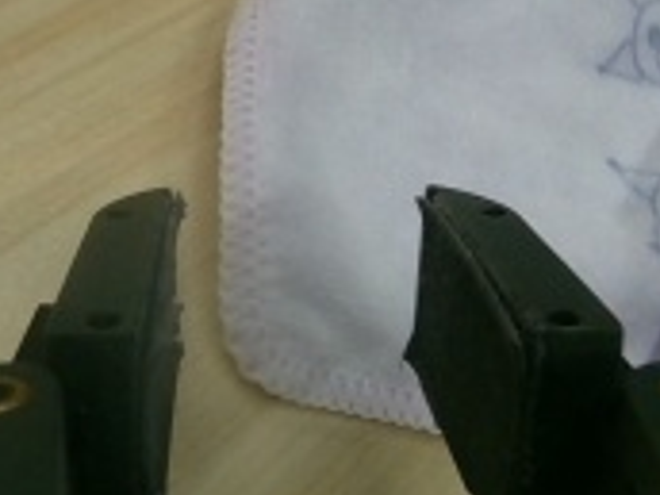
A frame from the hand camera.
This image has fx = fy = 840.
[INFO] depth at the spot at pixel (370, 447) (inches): 5
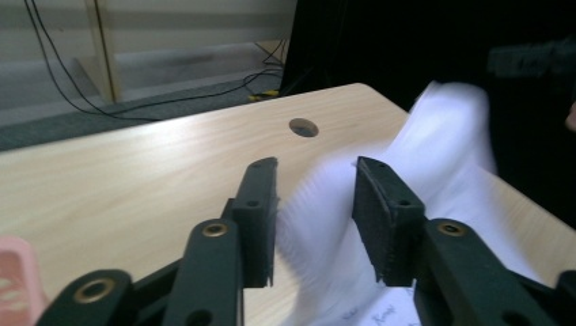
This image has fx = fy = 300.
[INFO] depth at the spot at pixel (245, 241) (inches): 3
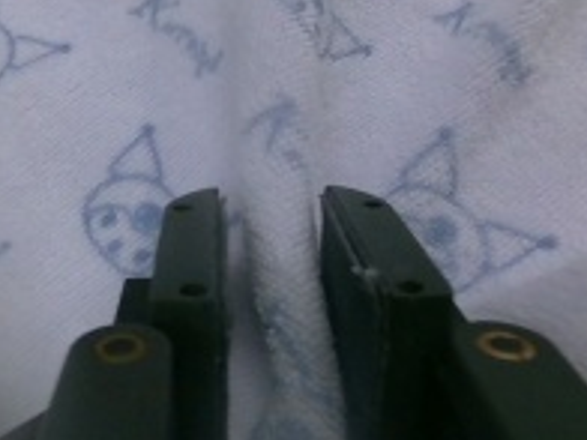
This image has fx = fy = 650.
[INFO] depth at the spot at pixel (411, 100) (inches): 6
